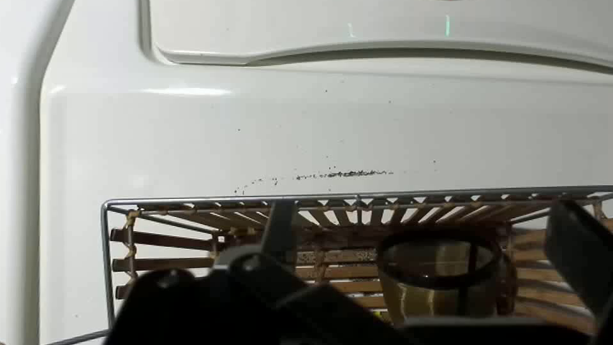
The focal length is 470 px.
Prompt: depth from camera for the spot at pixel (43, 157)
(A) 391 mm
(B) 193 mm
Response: (A)

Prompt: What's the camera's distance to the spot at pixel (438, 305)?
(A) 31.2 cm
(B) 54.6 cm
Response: (A)

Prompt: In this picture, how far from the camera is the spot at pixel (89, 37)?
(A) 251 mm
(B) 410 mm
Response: (B)

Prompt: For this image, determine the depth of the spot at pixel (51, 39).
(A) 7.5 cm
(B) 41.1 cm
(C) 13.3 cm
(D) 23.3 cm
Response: (B)

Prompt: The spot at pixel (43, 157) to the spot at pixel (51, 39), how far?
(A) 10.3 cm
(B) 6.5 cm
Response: (A)

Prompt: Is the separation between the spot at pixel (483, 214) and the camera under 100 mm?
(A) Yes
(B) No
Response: (B)

